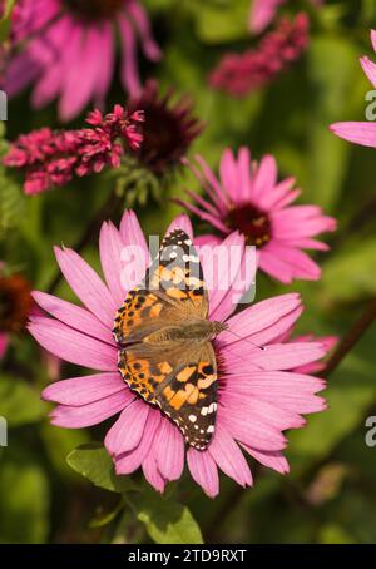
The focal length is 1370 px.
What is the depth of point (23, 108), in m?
0.567
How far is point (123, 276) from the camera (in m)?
0.388
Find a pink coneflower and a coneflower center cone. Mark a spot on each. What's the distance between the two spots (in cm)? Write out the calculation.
Pink coneflower: pixel (236, 357), depth ≈ 39.5 cm
Coneflower center cone: pixel (251, 223), depth ≈ 42.6 cm
Difference across the image ≈ 4.0 cm
Depth difference = 42.6 - 39.5 = 3.1 cm
Distance = √(difference across the image² + depth difference²) = √(4.0² + 3.1²) = 5.1 cm
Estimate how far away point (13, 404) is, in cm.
43.9
